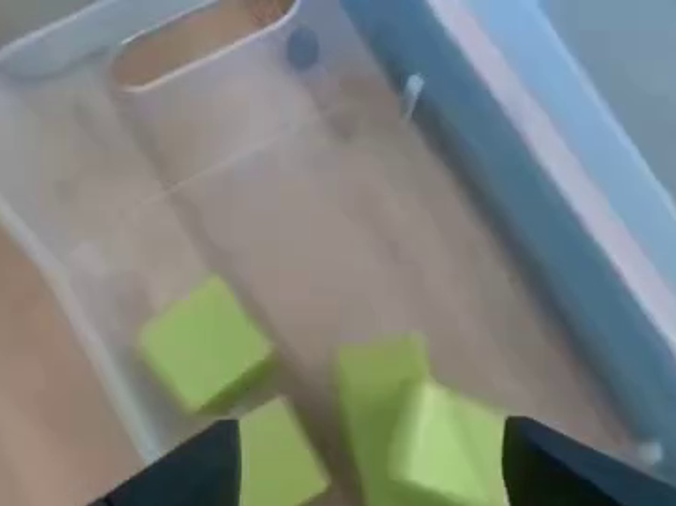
To line the gripper up with the yellow-green block near (x=206, y=349), it needs to move 4.4 cm to the left.
From the viewpoint of this photo, the yellow-green block near (x=206, y=349) is 17.7 cm away.
